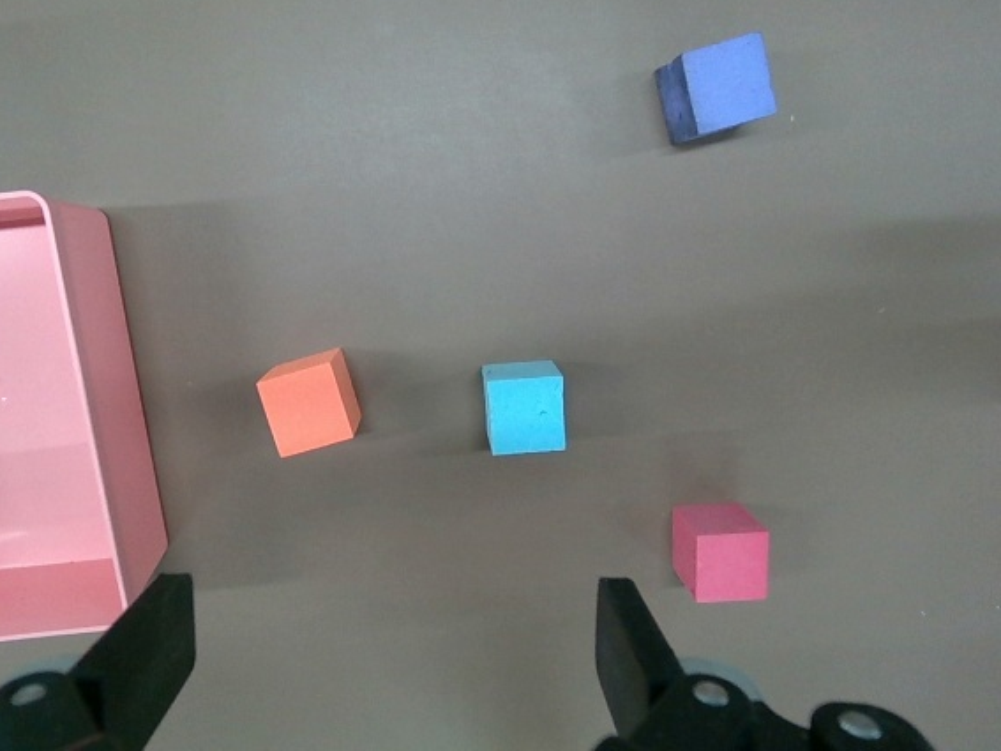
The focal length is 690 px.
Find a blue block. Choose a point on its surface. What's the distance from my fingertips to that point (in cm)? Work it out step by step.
Where the fingertips would meet: at (398, 593), depth: about 16.4 cm
Blue block: at (715, 89), depth: about 48.4 cm
Forward = object depth - fingertip depth = 48.4 - 16.4 = 32.0 cm
Right of the fingertips: about 20.5 cm
Down from the fingertips: about -23.7 cm
Straight-line distance = sqrt(forward^2 + right^2 + down^2) = sqrt(32.0^2 + 20.5^2 + (-23.7)^2) = 44.8 cm
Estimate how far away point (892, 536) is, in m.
0.606
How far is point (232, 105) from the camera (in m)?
0.541
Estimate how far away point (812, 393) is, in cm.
58.3
